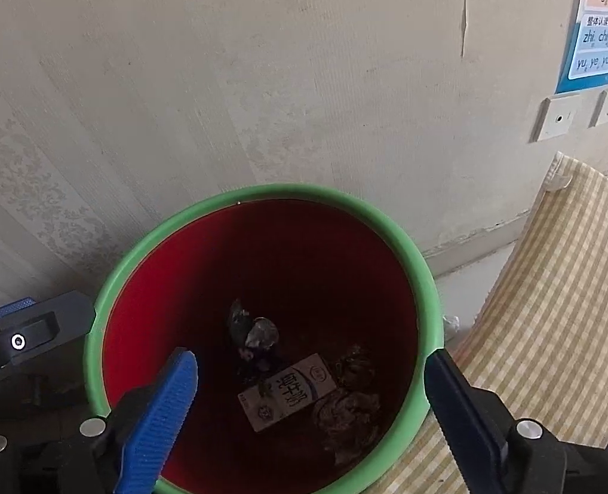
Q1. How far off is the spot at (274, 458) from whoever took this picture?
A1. Approximately 0.356 m.

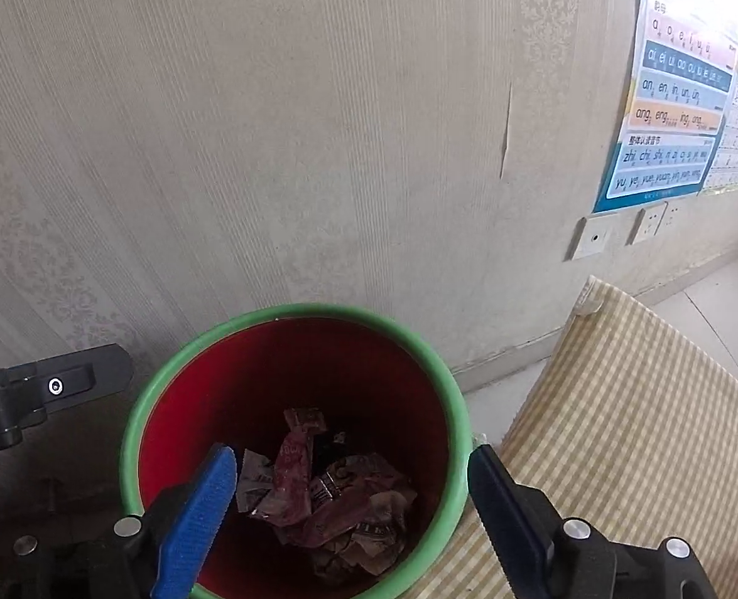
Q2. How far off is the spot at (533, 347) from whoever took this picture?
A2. Approximately 0.742 m.

